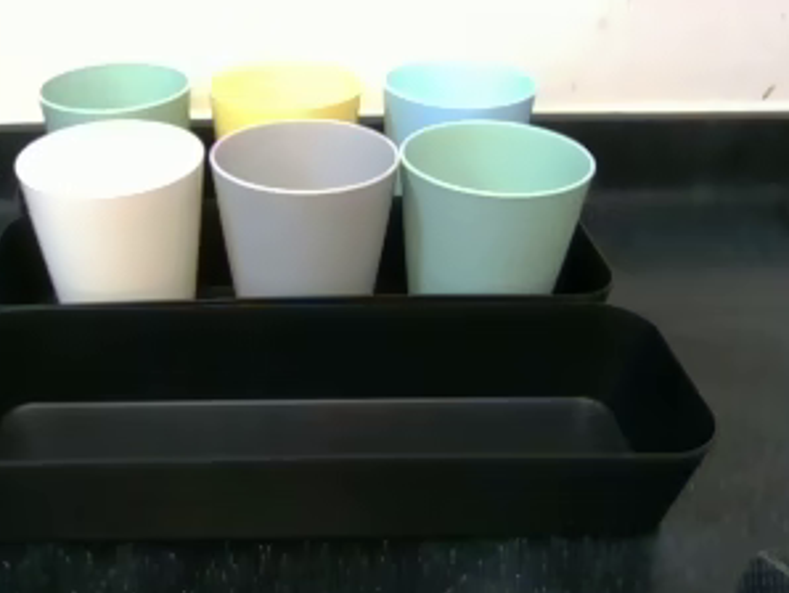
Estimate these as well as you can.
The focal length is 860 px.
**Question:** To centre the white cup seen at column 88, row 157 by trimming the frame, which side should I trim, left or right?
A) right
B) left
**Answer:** A) right

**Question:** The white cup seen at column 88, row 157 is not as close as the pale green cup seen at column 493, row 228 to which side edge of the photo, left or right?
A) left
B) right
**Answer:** B) right

